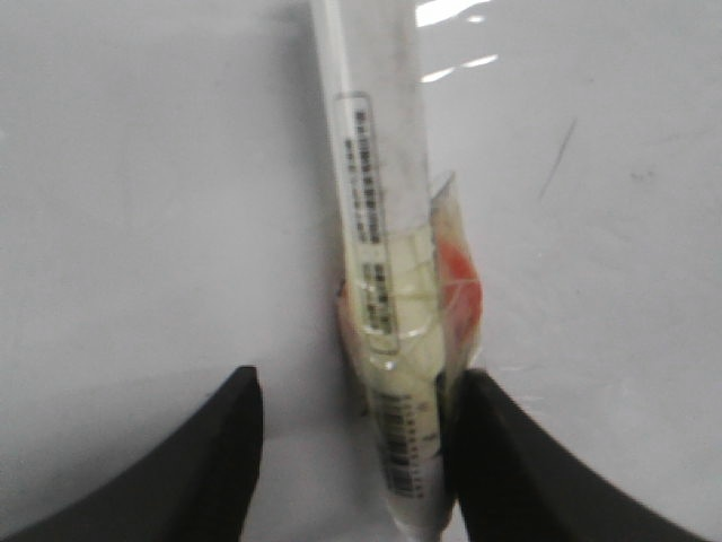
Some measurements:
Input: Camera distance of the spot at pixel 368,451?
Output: approximately 12.9 centimeters
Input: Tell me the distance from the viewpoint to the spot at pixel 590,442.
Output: approximately 14.0 centimeters
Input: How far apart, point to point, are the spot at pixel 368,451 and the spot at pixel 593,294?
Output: approximately 6.3 centimeters
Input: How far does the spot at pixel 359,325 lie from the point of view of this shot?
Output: approximately 9.3 centimeters
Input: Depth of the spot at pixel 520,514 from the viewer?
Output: approximately 7.6 centimeters
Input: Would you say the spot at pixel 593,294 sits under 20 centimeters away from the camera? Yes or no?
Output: yes
